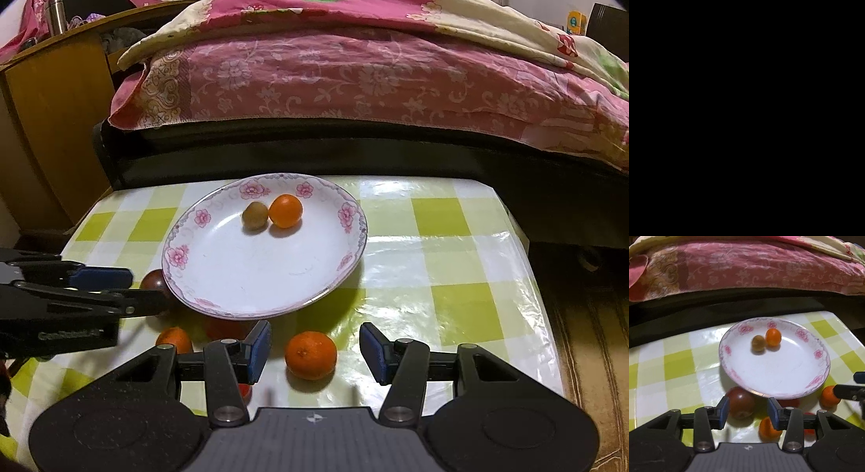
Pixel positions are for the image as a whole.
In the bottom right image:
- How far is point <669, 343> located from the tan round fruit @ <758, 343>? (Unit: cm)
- That's roughly 17.7 centimetres.
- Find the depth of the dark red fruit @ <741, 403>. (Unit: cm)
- I'd say 17.6 centimetres.
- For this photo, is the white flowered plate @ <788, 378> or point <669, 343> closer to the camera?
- Looks like the white flowered plate @ <788, 378>.
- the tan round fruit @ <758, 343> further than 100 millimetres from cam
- Yes.
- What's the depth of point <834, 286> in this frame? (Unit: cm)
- About 35.2 centimetres from the camera.
